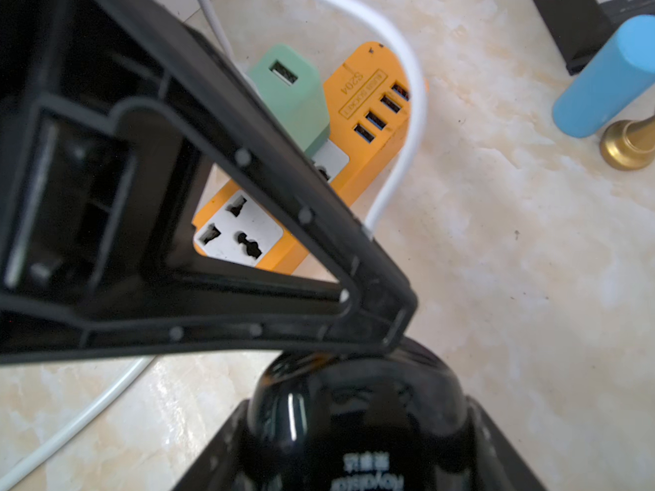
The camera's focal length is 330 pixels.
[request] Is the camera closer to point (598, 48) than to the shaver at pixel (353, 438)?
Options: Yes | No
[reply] No
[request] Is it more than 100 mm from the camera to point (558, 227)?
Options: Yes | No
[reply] Yes
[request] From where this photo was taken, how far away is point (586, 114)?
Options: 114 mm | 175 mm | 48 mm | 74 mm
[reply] 175 mm
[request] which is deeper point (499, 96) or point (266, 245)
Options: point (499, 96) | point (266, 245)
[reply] point (499, 96)
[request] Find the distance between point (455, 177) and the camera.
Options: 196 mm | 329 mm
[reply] 196 mm
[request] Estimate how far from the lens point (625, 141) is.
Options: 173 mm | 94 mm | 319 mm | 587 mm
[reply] 173 mm
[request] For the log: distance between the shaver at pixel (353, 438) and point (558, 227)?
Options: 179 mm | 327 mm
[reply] 179 mm
